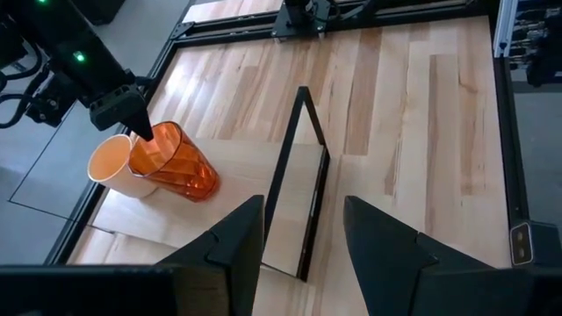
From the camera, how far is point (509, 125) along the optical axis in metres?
0.415

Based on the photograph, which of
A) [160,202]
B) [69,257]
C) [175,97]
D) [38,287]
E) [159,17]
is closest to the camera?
[38,287]

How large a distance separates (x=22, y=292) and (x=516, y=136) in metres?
0.526

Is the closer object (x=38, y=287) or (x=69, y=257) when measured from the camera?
(x=38, y=287)

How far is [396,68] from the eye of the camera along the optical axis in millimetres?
528

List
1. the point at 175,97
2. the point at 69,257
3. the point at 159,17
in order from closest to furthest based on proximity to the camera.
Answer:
1. the point at 69,257
2. the point at 175,97
3. the point at 159,17

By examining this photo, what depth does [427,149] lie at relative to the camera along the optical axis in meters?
0.438

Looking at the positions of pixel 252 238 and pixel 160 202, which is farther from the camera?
pixel 160 202

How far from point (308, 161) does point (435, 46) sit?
333 millimetres

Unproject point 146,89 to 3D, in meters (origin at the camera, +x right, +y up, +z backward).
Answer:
(-0.349, 0.182, -0.722)

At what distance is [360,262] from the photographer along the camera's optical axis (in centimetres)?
8.9

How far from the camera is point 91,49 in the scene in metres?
0.292

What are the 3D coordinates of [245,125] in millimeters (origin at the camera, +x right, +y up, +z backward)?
(-76, 70, -577)

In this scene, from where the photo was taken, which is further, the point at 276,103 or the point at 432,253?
the point at 276,103

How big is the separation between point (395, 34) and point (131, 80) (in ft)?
1.621

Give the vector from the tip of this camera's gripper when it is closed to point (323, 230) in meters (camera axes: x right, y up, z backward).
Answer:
(0.051, -0.087, -0.320)

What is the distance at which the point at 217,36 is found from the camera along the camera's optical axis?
0.740m

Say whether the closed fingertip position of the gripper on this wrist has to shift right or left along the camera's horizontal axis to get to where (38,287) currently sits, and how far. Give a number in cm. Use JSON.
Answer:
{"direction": "left", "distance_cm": 4.0}

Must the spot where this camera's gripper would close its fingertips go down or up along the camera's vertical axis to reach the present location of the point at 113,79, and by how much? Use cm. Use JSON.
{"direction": "up", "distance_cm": 11.0}

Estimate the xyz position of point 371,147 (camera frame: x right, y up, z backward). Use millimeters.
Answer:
(145, 22, -470)

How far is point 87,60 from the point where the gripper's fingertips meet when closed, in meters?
0.307

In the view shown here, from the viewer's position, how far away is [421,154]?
1.434 ft

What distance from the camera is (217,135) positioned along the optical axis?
59.0 centimetres

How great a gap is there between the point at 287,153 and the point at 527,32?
55.6 centimetres

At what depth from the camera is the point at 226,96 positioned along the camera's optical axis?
637 millimetres

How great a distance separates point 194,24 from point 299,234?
695 mm

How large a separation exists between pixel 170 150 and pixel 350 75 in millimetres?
359
